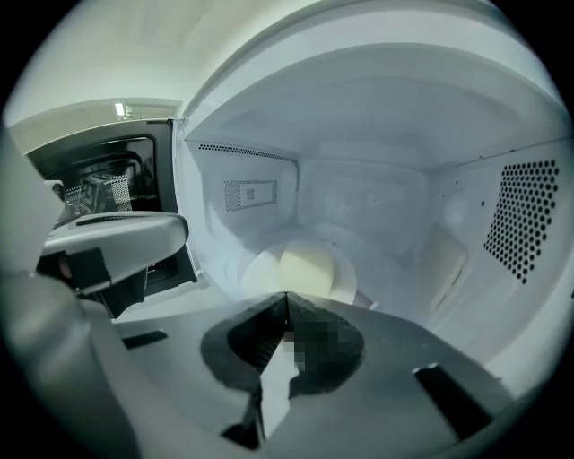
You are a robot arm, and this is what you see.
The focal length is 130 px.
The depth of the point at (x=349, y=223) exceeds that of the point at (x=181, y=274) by 0.123m.
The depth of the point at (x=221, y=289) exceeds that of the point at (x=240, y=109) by 0.080m.
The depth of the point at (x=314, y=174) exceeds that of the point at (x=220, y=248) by 0.108m.
